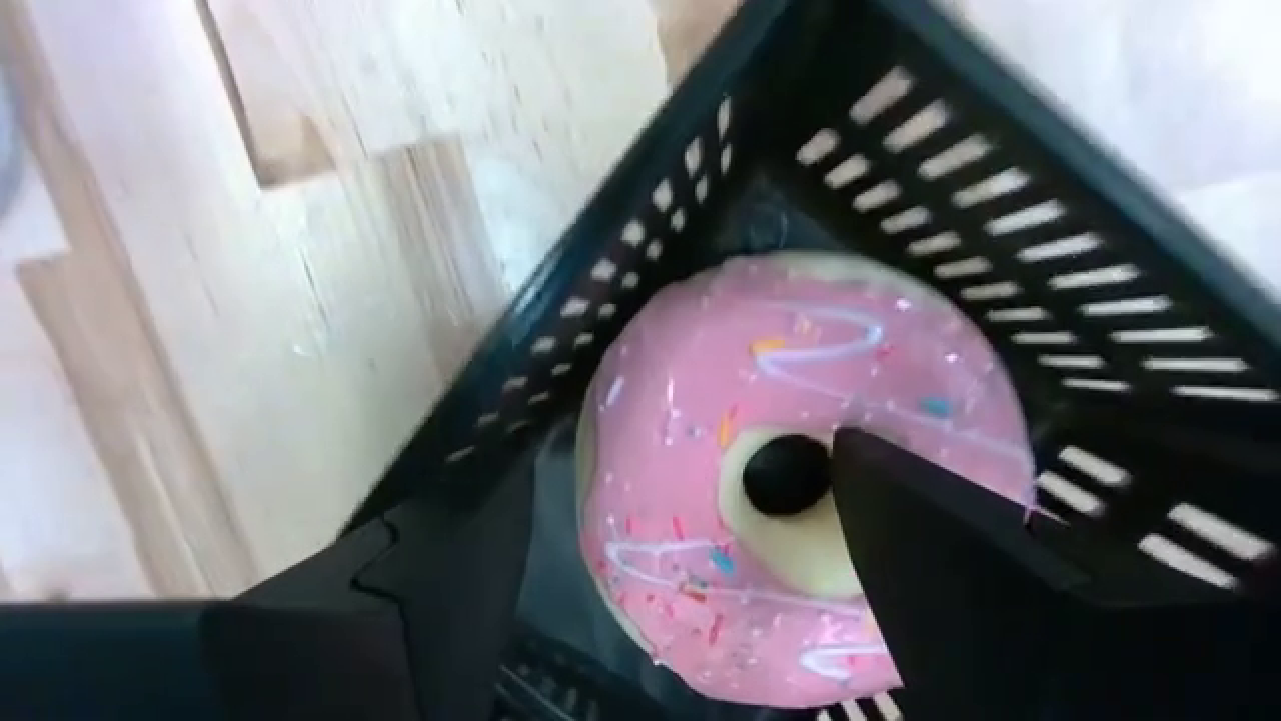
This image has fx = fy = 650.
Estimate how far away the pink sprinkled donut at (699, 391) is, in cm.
11.5
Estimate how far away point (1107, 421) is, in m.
0.119
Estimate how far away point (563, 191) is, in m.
0.132
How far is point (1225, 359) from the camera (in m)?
0.089
